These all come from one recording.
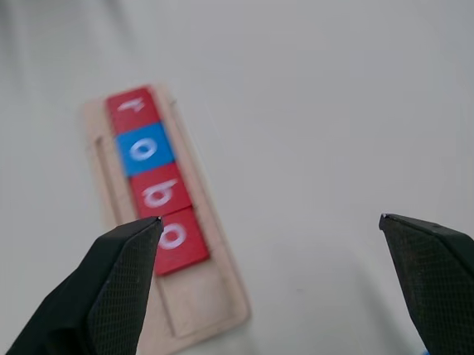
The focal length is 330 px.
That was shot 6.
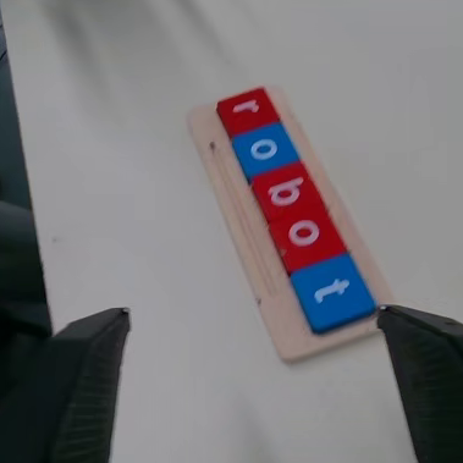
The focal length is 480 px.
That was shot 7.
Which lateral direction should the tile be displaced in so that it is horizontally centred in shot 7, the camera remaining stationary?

Left.

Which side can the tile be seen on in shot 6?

Left.

